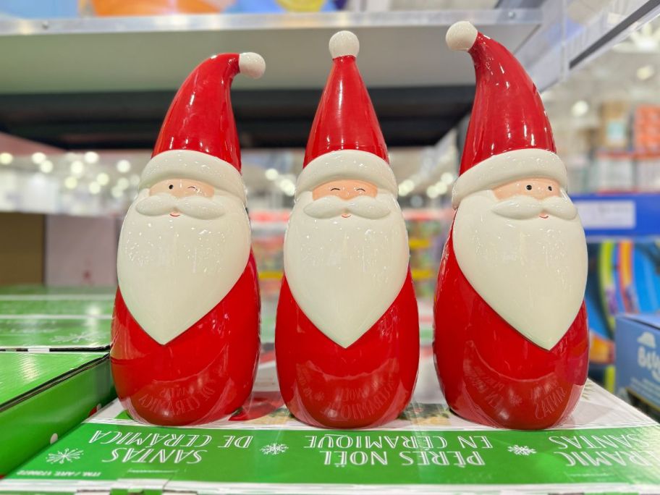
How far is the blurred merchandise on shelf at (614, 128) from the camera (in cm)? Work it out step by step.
Endpoints: (614, 100), (614, 150)
Physical size ≈ 23.9 cm
Apparent size = 150 − 100 = 50 px
Focal length ≈ 470 px
Distance = focal length × physical size ÷ apparent size = 470 × 23.9 ÷ 50 = 224.7 cm
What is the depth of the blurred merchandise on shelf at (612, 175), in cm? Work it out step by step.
Endpoints: (589, 172), (635, 172)
Physical size ≈ 21.5 cm
Apparent size = 635 − 589 = 46 px
Distance = focal length × physical size ÷ apparent size = 470 × 21.5 ÷ 46 = 219.7 cm
